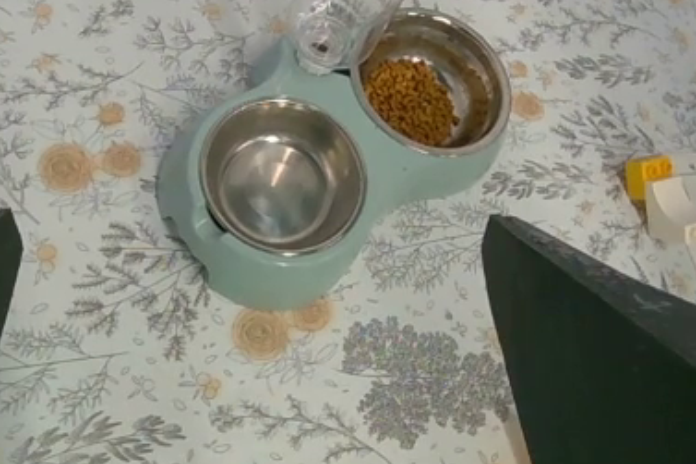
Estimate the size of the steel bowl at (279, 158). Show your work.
True size ~ 11.7 cm
Edges: (202, 157), (362, 194)
Apparent size = sqrt((362 - 202)**2 + (194 - 157)**2) = 164 px
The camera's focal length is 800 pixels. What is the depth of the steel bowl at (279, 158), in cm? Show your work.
Depth = focal length * true size / apparent size = 800 * 11.7 / 164 = 57.1 cm
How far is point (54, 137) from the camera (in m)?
0.588
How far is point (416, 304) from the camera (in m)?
0.590
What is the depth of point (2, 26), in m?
0.621
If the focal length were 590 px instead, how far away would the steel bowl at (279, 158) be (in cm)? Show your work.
Depth = focal length * true size / apparent size = 590 * 11.7 / 164 = 42.1 cm
